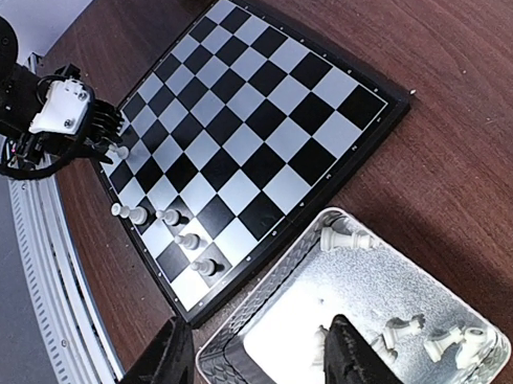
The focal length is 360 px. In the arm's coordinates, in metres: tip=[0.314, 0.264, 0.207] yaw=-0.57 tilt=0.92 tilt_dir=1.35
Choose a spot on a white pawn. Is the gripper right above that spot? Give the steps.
White pawn: at (436, 344)
Spot straight below the gripper: (357, 305)
Error right in the image ≈ 0.059 m
Error up in the image ≈ -0.037 m
Image right, in the arm's axes = (cos(yaw), sin(yaw)) = (cos(-0.57), sin(-0.57)) = (0.842, -0.540)
Image up, in the arm's axes = (-sin(yaw), cos(yaw)) = (0.540, 0.842)
Move = error right · image right + error up · image up = 0.059 · (0.842, -0.540) + (-0.037) · (0.540, 0.842) = (0.030, -0.063) m
New position = tip + move = (0.314, 0.264) + (0.030, -0.063) = (0.344, 0.201) m
Distance to move = √(0.030² + (-0.063)²) = 0.070 m
Lined up (within 0.02 m)? 0.070 ≥ 0.02, so no
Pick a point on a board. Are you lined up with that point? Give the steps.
Board: at (251, 119)
Spot straight below the gripper: (357, 305)
Error right in the image ≈ -0.080 m
Error up in the image ≈ 0.172 m
Image right, in the arm's axes = (cos(yaw), sin(yaw)) = (cos(-0.57), sin(-0.57)) = (0.842, -0.540)
Image up, in the arm's axes = (-sin(yaw), cos(yaw)) = (0.540, 0.842)
Move = error right · image right + error up · image up = -0.080 · (0.842, -0.540) + 0.172 · (0.540, 0.842) = (0.026, 0.188) m
New position = tip + move = (0.314, 0.264) + (0.026, 0.188) = (0.340, 0.452) m
Distance to move = √(0.026² + 0.188²) = 0.190 m
Lined up (within 0.02 m)? 0.190 ≥ 0.02, so no
